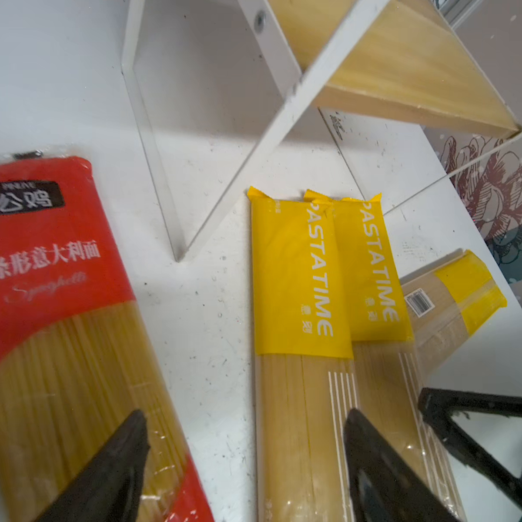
<question>If an outpainting tool extended the scene outward past the red pack at x=67, y=372, away from the yellow PASTATIME pack at x=302, y=325, which border would grow, left or right?</question>
<answer>Left.</answer>
<question>A gripper sweeps horizontally across the image from the left edge to the right edge. Which does it pass first, the yellow PASTATIME pack at x=302, y=325 or the red pack at x=67, y=372?</question>
<answer>The red pack.</answer>
